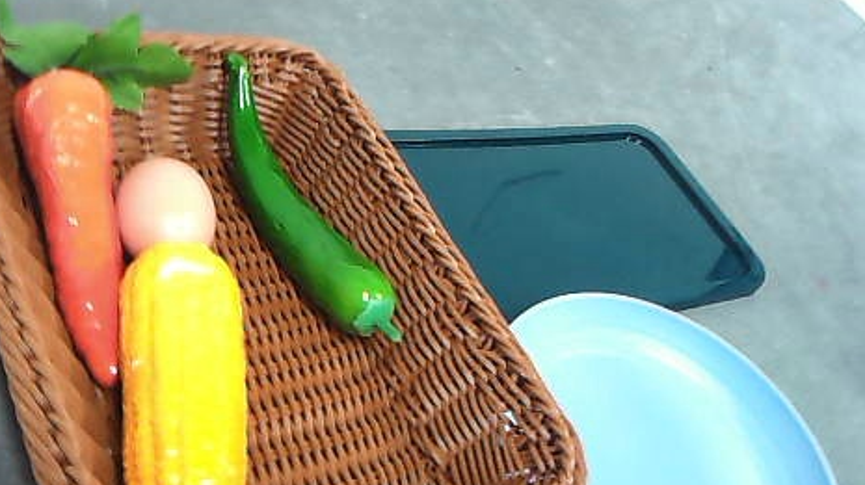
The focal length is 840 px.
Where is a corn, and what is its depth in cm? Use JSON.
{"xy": [183, 387], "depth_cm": 30.5}
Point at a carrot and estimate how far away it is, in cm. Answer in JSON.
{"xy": [75, 212], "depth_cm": 34.8}
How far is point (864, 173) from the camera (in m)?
0.77
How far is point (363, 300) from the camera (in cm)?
38.0
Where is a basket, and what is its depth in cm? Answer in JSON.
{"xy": [441, 443], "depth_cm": 37.9}
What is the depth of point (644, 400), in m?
0.47
